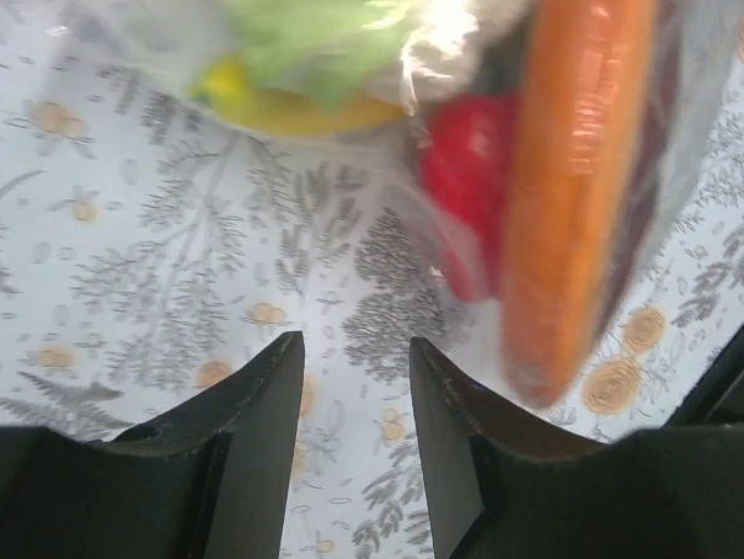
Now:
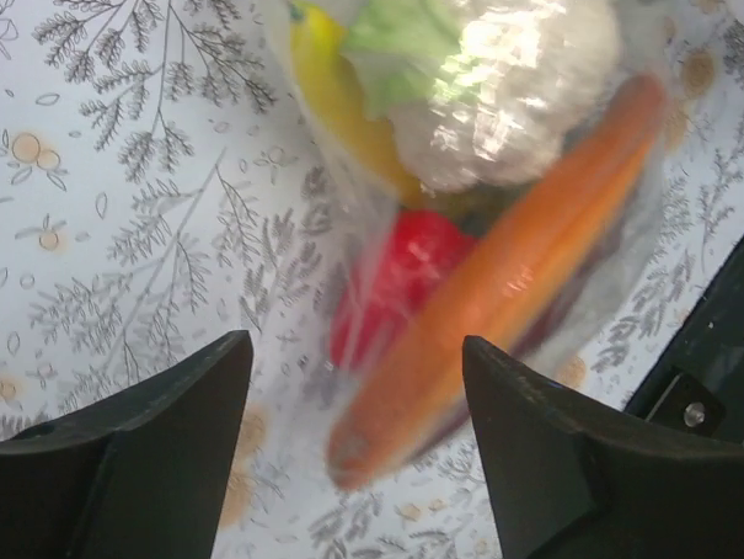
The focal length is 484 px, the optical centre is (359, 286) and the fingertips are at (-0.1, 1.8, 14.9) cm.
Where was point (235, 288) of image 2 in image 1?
[271, 251]
